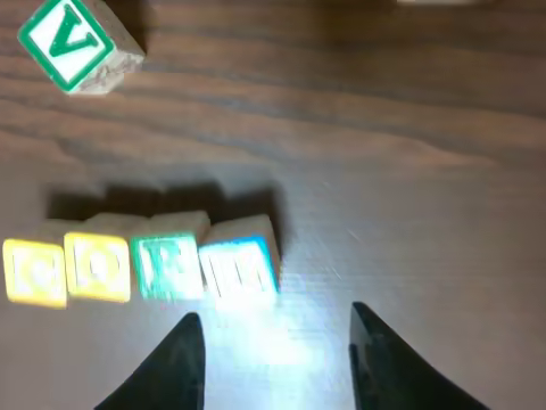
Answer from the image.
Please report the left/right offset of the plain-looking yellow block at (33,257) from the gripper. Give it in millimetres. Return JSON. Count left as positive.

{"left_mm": 106}

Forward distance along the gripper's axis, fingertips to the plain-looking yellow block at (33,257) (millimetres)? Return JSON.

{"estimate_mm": 69}

